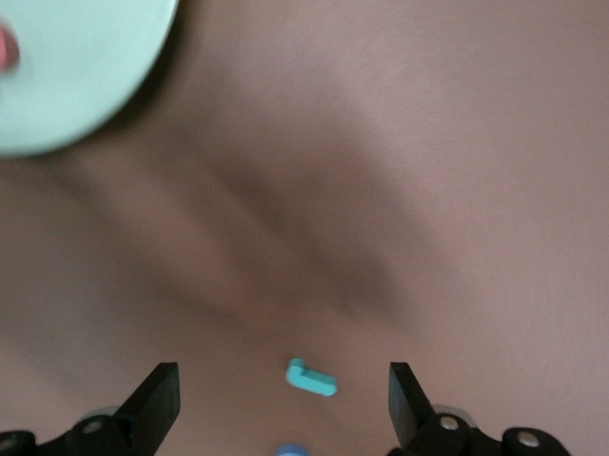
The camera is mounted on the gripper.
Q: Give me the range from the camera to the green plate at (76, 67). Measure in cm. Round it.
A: The green plate at (76, 67) sits 18 cm from the camera.
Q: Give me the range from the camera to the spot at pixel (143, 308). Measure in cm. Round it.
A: The spot at pixel (143, 308) sits 23 cm from the camera.
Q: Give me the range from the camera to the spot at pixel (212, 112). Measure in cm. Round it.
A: The spot at pixel (212, 112) sits 19 cm from the camera.
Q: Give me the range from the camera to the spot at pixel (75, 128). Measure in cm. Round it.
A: The spot at pixel (75, 128) sits 17 cm from the camera.
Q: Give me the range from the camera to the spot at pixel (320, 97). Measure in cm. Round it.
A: The spot at pixel (320, 97) sits 18 cm from the camera.
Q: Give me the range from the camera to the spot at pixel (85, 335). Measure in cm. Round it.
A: The spot at pixel (85, 335) sits 24 cm from the camera.
